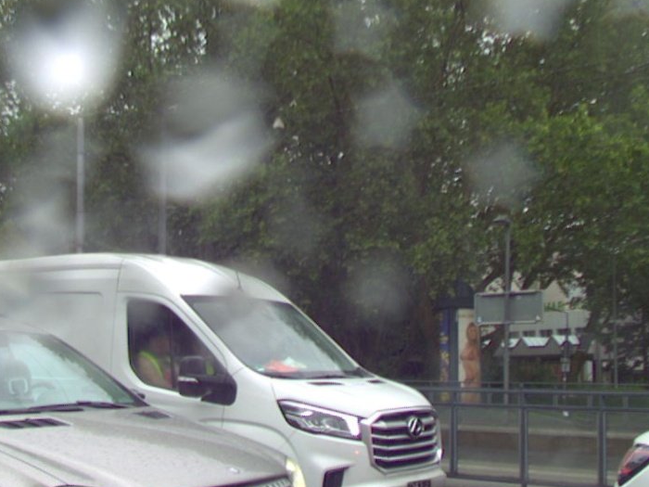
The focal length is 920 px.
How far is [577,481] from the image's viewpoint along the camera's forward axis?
867cm

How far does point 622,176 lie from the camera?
3341 centimetres

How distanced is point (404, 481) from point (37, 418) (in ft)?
11.3

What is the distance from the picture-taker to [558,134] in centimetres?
3343

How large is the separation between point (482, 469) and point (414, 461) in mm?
4122

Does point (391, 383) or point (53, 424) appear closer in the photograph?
point (53, 424)

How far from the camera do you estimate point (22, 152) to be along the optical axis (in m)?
42.9

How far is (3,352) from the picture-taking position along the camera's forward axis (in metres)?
4.99

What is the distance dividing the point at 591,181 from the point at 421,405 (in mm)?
25674

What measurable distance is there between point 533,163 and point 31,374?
98.9ft

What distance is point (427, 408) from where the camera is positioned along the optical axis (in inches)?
281

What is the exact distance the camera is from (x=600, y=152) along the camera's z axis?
31422 mm

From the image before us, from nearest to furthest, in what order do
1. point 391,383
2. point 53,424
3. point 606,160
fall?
point 53,424
point 391,383
point 606,160

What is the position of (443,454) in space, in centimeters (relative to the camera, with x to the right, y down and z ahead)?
(91, 162, 736)

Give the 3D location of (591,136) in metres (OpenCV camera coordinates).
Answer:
(8.25, -3.15, 31.52)

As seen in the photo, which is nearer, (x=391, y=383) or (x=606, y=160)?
(x=391, y=383)

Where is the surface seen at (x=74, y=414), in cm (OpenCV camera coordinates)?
(-122, 80, 434)

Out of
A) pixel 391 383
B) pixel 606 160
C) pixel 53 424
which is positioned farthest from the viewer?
pixel 606 160

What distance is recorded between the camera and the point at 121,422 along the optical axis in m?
4.20

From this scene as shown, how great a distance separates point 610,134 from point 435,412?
3329 centimetres

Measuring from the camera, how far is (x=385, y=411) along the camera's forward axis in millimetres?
6784

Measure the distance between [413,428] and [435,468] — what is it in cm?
42
